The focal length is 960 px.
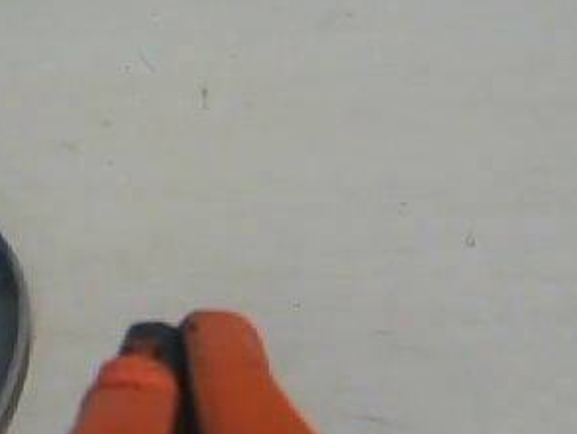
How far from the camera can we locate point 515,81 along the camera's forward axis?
1.706 ft

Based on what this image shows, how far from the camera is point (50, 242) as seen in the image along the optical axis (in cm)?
43.0

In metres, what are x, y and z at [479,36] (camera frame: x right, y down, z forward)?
(0.108, -0.103, 0.562)

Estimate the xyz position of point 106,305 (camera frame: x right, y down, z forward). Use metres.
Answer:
(-0.075, 0.036, 0.396)

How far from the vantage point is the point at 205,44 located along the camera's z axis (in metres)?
0.57

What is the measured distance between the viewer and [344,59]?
0.55m

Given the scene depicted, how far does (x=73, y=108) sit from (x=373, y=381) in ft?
0.81

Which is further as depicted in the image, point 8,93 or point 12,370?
point 8,93

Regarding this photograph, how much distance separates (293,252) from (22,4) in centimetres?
32.7

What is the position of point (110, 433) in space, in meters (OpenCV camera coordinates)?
(-0.016, 0.020, 0.089)

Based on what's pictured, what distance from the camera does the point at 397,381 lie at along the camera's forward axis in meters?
0.36

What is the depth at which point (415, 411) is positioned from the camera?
1.151 feet

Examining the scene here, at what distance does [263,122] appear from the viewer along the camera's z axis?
1.641 feet

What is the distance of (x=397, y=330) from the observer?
1.251 feet

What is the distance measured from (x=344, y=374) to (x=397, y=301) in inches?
1.74

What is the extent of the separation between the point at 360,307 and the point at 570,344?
0.250 feet

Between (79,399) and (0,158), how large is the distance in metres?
0.18

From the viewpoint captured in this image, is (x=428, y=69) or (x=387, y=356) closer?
(x=387, y=356)

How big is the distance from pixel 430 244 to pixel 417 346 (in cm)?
5.9

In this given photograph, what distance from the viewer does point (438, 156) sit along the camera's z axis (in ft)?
1.54
